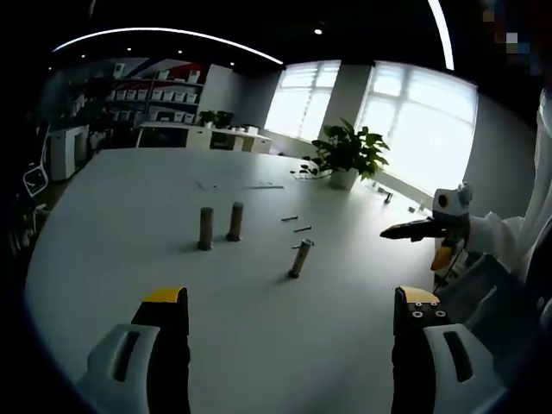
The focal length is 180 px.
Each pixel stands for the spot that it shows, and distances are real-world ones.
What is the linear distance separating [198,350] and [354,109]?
315.3 centimetres

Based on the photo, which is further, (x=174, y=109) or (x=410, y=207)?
(x=174, y=109)

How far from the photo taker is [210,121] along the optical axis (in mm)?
2898

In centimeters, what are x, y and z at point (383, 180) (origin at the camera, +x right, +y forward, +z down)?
(135.4, 231.6, -43.1)

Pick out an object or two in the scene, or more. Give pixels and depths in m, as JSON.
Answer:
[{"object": "pins", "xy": [205, 228], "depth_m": 0.248}]

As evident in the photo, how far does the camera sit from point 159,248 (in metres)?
0.224

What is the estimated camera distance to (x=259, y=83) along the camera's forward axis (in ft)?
14.364

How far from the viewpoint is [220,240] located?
0.966 ft

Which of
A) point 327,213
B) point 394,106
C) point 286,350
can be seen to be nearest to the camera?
point 286,350

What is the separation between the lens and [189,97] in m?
3.887

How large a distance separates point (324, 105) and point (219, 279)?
3.551m

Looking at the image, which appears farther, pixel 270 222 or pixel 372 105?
pixel 372 105

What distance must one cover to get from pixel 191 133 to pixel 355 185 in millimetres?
2551

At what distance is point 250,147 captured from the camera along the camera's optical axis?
3.296m

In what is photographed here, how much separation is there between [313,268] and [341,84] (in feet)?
10.951

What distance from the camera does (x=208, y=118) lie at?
2862mm

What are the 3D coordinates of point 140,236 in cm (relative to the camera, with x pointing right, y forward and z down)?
(-23.9, 22.5, 4.1)

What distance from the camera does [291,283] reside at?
253 millimetres
